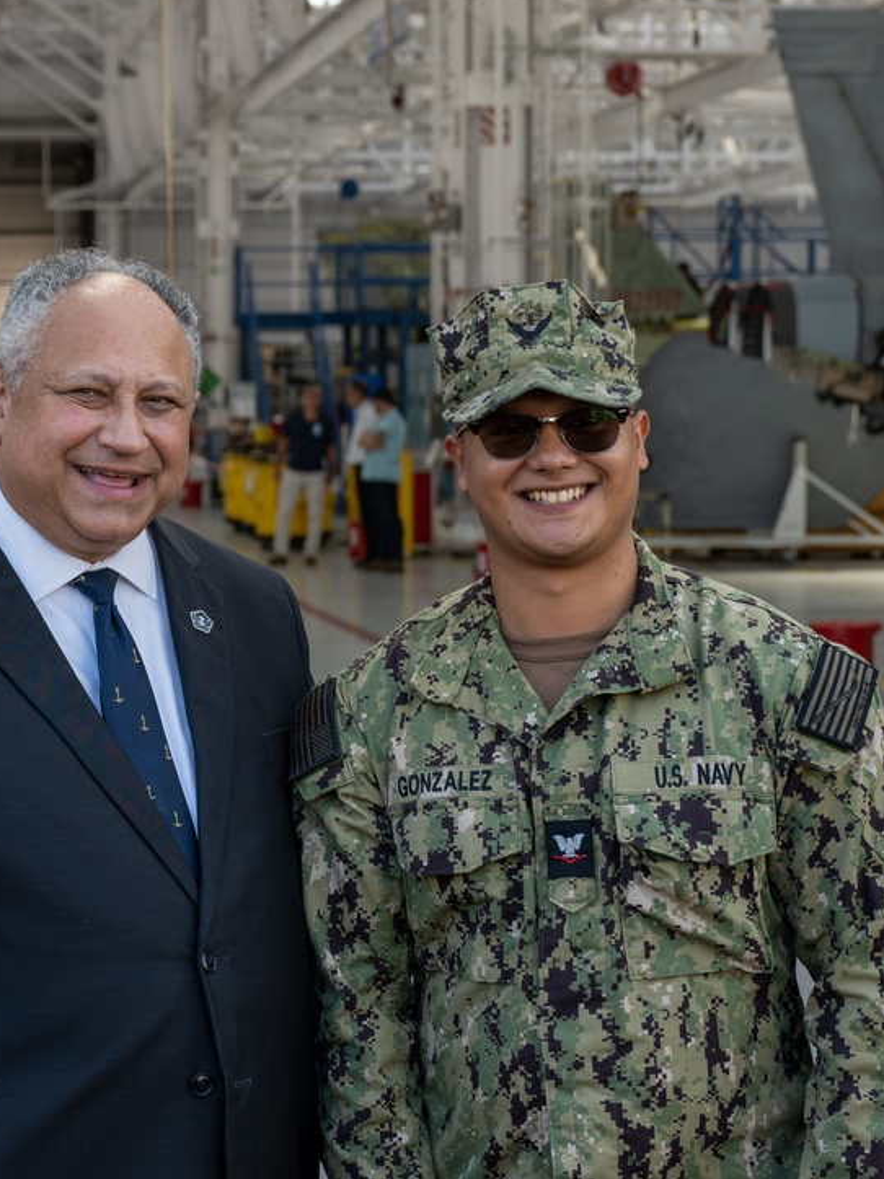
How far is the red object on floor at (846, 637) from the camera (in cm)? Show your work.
Opposite edges: (807, 623), (874, 660)
Real span ≈ 34.4 cm
Span in the image = √((874 - 807)² + (660 - 623)²) = 77 px
Focal length ≈ 2290 px
Depth = focal length · real span / span in the image = 2290 · 34.4 / 77 = 1023.1 cm
